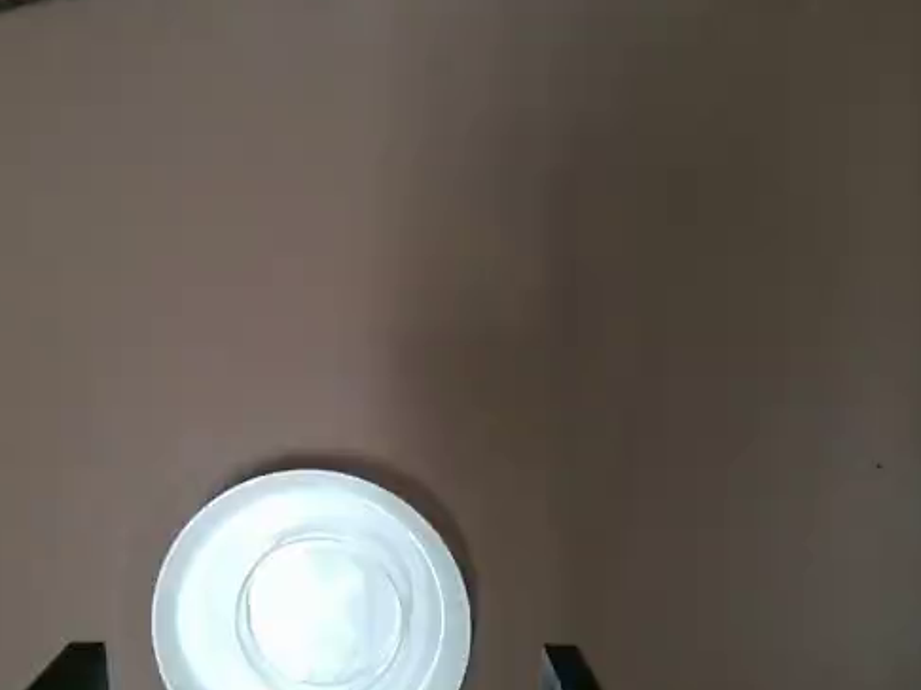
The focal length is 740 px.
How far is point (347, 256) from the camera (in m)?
0.429
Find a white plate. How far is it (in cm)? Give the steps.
Position in the image: (311, 601)
Opposite edges: (152, 626), (469, 626)
Size in pixels = 469 − 152 = 317 px
Physical size ≈ 18.7 cm
Distance from the camera = focal length × physical size ÷ size in pixels = 740 × 18.7 ÷ 317 = 43.7 cm
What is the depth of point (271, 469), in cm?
43.9
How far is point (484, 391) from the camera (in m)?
0.429
